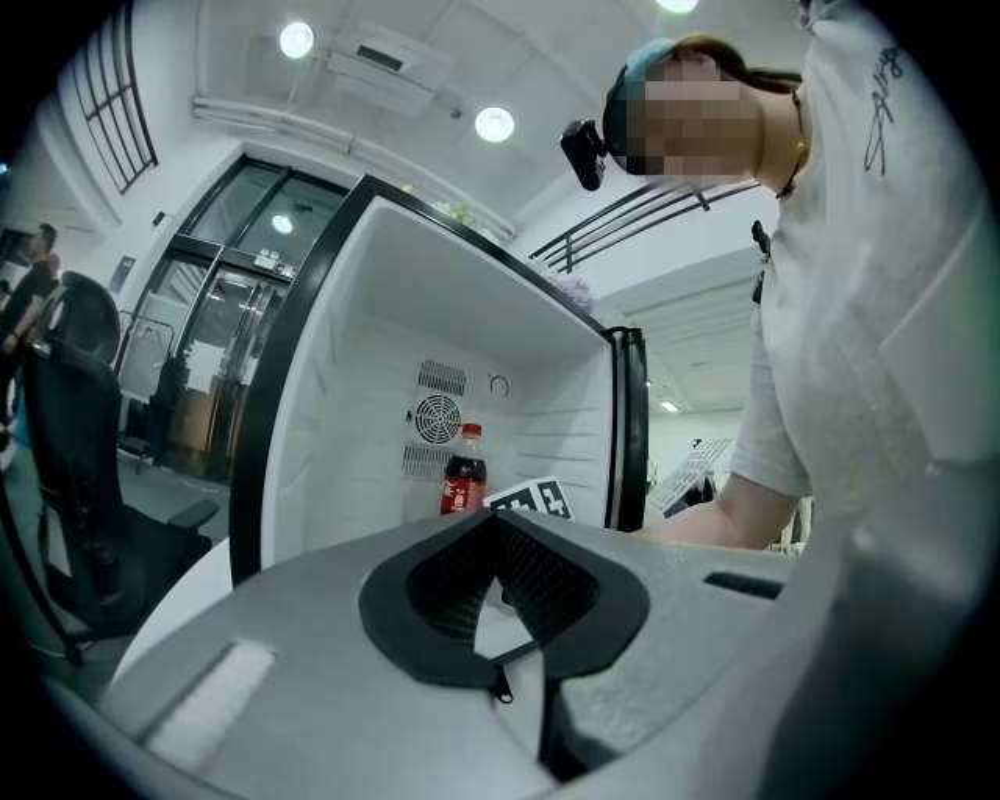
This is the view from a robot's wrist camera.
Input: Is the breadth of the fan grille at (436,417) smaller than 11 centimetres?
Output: yep
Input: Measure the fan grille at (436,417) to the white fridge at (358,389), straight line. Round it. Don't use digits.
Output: thirteen centimetres
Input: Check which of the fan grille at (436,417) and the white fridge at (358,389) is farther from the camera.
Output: the fan grille
